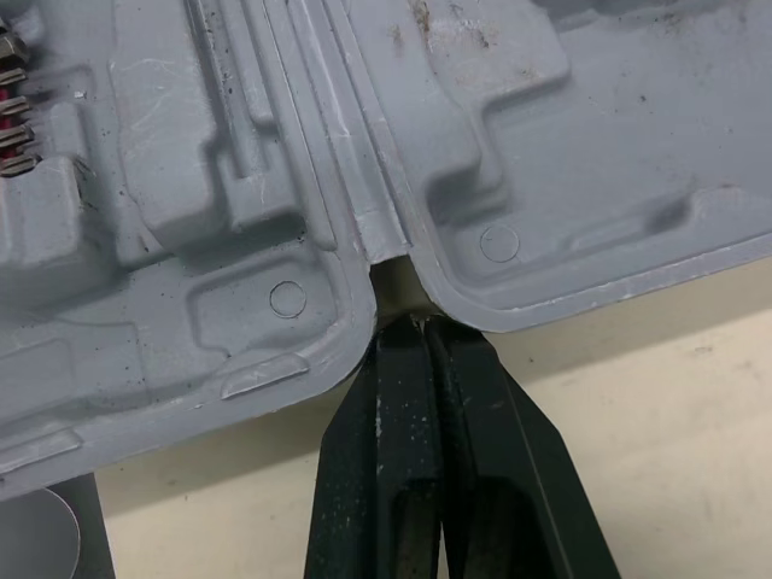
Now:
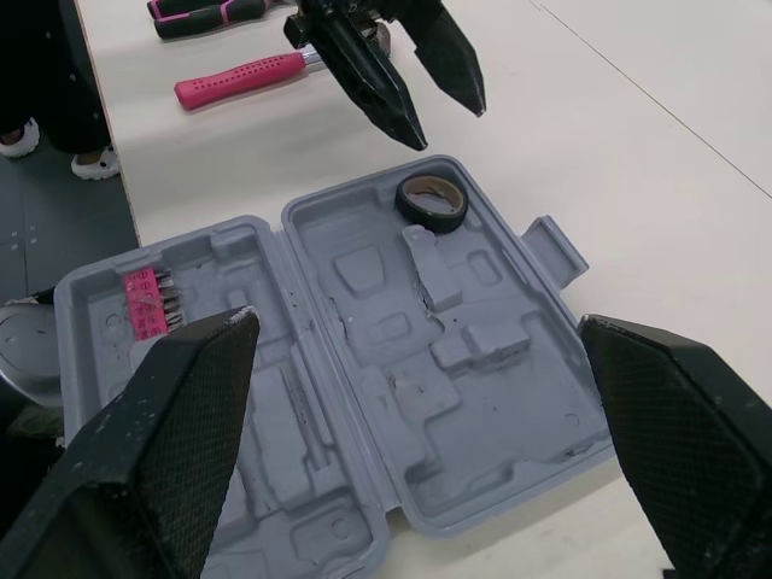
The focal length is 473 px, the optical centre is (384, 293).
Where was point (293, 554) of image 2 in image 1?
[185, 335]
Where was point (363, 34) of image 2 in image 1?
out of view
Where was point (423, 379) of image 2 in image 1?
[492, 20]
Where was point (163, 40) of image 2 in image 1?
out of view
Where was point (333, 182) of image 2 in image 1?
out of view
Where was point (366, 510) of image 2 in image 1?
[327, 257]
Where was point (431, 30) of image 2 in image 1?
out of view
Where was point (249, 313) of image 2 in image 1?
out of view
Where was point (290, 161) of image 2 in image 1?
out of view
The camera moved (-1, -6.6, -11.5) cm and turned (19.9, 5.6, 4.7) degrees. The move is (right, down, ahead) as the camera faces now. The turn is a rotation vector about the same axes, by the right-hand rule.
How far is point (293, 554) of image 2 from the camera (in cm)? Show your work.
In image 1: (185, 335)
Lens distortion: small
With the camera's turn undone = (185, 335) rotated by (-19.9, -5.6, -4.7) degrees = (114, 542)
Disparity in x = 114 - 293 = -179 px
Pixels from centre = 114 - 384 = -270 px
Depth = (focal length * move right - pixels from centre * move ahead) / disparity = (473 * (-1) - (-270) * (-11.5)) / (-179) = (-473 - 3105) / (-179) = -3578 / (-179) = 20.0 cm
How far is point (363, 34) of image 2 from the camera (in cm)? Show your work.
In image 1: out of view, so can't triangulate
Depth ≈ 22.1 cm
